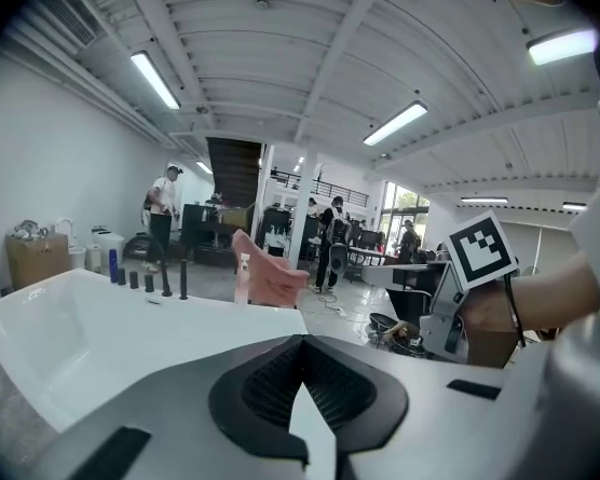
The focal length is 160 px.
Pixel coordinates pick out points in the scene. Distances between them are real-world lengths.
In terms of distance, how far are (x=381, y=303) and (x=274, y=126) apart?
12.945 feet

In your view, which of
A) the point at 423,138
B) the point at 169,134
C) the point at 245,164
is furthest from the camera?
the point at 245,164

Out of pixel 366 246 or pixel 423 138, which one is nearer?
pixel 423 138

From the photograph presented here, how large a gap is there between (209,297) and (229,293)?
278 millimetres

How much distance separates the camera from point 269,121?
2804 mm

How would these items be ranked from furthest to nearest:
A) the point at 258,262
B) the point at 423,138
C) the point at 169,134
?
the point at 169,134
the point at 423,138
the point at 258,262

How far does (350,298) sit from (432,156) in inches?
127.96

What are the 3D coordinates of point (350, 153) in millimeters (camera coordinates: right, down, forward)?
(1138, -1994, 3453)

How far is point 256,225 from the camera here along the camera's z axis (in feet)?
11.54

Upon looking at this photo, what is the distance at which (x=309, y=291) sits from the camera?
8.546 ft

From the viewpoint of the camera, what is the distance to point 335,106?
212.9 cm

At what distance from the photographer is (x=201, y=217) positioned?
2.96 metres

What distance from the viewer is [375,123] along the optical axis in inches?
90.19

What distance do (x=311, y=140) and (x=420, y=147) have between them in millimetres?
2125

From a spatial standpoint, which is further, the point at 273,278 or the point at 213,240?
the point at 213,240

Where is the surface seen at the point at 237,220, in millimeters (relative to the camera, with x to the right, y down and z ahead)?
(-1215, -393, 3084)

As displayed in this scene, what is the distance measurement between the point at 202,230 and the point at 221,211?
528 millimetres

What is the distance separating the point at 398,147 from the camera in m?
2.73

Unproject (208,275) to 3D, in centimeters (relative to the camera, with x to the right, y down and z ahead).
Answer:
(-153.0, 57.9, 247.5)

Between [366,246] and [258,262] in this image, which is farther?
[366,246]

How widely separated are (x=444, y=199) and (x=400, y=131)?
3.46 metres

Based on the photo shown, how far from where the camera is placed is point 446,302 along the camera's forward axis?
0.424 ft

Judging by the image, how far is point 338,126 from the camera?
8.659 ft
